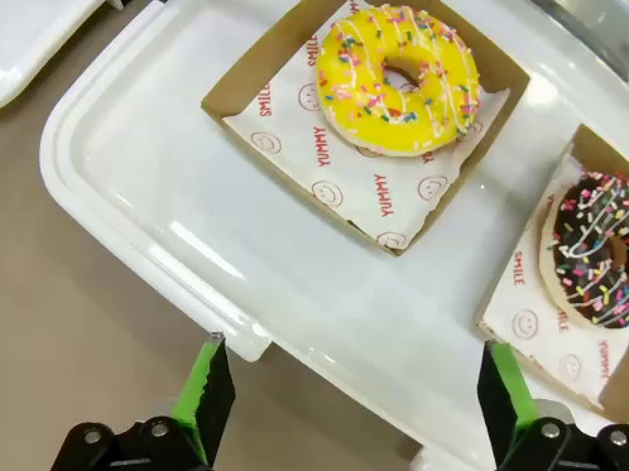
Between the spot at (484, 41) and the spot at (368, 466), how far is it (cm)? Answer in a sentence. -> It's about 26.1 centimeters.
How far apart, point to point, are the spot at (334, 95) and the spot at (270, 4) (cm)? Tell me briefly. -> Straight line: 9.1 centimeters.
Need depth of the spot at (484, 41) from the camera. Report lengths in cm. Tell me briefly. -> 24.4 centimeters, roughly.
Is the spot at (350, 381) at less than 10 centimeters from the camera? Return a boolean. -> False
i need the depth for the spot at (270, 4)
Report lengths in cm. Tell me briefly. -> Somewhere near 27.0 centimeters.
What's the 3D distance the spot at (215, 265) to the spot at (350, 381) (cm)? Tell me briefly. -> Somewhere around 9.6 centimeters.
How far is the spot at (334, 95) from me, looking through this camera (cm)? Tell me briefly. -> 23.5 centimeters, roughly.
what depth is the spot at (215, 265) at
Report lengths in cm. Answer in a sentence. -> It's about 24.5 centimeters away.
